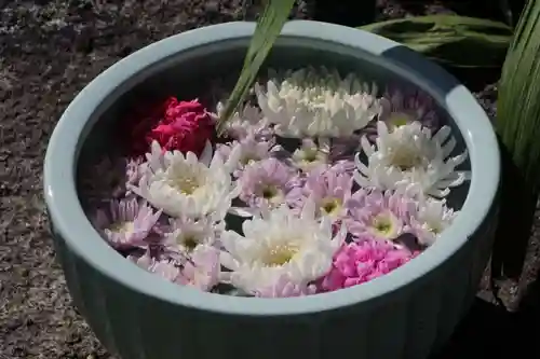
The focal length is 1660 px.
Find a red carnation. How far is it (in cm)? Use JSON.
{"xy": [181, 127], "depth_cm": 132.3}
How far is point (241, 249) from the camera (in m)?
1.24
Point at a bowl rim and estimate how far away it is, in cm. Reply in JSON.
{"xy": [238, 305], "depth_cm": 117.4}
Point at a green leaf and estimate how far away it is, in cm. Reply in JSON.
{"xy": [450, 39], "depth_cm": 152.5}
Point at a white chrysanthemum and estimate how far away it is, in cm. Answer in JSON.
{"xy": [318, 104], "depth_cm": 134.8}
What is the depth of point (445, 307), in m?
1.23
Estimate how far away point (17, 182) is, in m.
1.65
